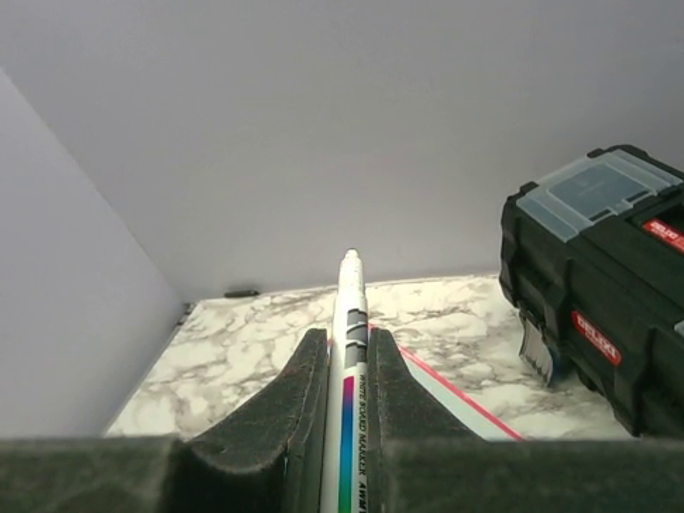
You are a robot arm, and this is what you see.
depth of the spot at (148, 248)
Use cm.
111.0 cm.
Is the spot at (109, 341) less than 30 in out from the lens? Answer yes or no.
No.
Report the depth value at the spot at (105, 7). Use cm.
79.0 cm.
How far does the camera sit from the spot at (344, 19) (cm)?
69.4 cm.
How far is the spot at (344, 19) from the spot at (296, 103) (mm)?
144 mm.
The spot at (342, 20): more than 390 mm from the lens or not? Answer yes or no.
Yes.
